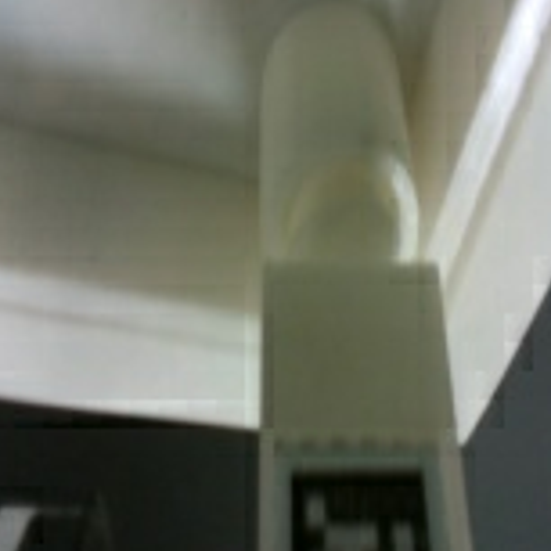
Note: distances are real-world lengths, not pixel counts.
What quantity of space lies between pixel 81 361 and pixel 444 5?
0.095 metres

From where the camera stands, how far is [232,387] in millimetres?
144

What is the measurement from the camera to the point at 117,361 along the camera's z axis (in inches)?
5.45

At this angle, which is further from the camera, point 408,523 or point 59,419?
point 59,419

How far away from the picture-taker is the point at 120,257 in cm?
13.0

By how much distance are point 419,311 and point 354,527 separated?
0.024m

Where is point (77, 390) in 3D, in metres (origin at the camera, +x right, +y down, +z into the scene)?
(-0.048, 0.016, 0.143)

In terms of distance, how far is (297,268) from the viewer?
0.324 feet

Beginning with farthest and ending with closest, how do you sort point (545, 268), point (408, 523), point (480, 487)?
point (480, 487)
point (545, 268)
point (408, 523)

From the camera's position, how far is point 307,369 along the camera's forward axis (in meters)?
0.093

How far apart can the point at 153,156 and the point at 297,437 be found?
0.231 ft

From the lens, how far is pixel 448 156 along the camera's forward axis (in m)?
0.114

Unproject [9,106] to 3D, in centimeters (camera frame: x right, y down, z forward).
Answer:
(-6.2, -2.2, 13.6)

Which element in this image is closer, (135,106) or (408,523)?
(408,523)

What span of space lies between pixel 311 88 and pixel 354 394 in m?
0.040

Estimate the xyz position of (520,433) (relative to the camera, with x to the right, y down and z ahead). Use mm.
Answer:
(92, 33, 209)

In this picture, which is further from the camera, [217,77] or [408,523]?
[217,77]

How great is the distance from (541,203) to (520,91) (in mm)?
19

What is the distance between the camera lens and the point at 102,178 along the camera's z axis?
13.8cm

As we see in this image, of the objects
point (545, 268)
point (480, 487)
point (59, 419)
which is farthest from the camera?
point (480, 487)

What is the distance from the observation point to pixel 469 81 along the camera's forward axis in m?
0.107

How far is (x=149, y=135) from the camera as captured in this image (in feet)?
0.460

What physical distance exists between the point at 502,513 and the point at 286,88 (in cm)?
16.9
